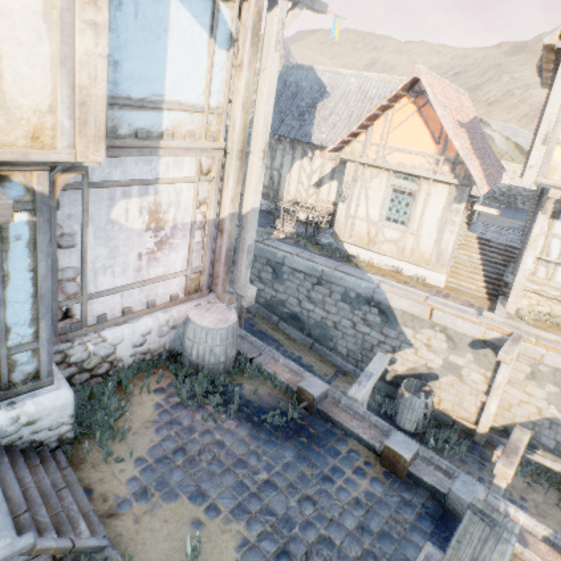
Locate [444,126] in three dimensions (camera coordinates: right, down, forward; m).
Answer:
(4.60, -4.33, 11.33)

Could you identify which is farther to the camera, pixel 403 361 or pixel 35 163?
pixel 403 361

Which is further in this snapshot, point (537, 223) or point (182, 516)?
point (537, 223)

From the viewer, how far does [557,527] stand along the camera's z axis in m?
10.3

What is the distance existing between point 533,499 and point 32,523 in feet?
36.5

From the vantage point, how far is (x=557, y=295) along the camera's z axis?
1231 cm

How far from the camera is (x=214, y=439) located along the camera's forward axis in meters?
6.77

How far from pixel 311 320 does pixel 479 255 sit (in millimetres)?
6136

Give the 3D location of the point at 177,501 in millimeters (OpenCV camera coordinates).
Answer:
(-1304, 2759, 5779)

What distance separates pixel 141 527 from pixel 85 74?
521cm

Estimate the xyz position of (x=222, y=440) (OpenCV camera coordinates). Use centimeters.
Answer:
(-87, 237, 677)

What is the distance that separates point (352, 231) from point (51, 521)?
11975 mm

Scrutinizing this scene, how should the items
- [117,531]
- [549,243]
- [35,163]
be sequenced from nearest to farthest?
[35,163]
[117,531]
[549,243]

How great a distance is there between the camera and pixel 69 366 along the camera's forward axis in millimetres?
6825

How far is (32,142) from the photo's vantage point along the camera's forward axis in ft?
14.1

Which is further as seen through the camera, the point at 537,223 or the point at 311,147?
the point at 311,147

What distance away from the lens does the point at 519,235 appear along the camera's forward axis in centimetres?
1584

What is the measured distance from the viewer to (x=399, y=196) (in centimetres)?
1365

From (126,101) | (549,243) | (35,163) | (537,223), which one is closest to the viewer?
(35,163)

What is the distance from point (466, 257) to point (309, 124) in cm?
822

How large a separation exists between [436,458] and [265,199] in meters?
14.1

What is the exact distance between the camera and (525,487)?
1125 centimetres

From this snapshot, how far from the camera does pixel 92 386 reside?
7046 mm
